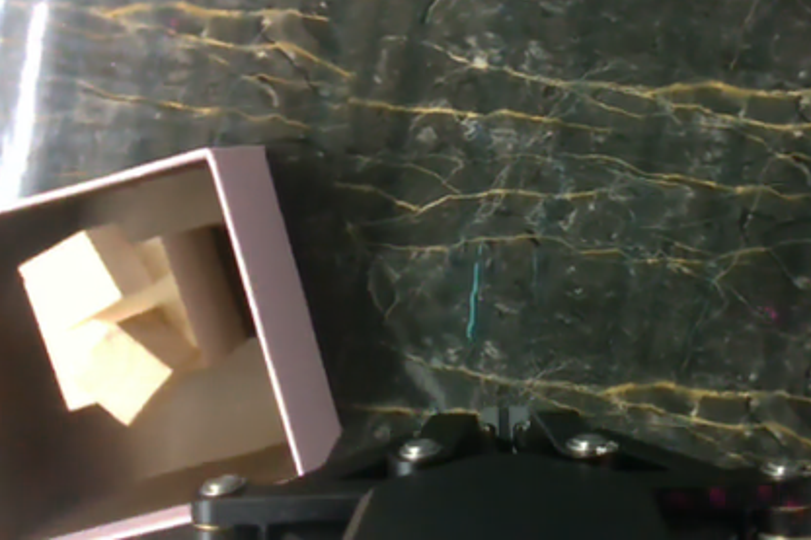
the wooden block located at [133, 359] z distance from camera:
34.5 centimetres
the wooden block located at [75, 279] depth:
33.5 centimetres
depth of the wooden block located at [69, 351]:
36.1 centimetres
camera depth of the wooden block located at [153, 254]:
36.4 centimetres
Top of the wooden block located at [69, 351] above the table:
7.7 centimetres
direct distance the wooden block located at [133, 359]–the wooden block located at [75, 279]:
3.8 centimetres
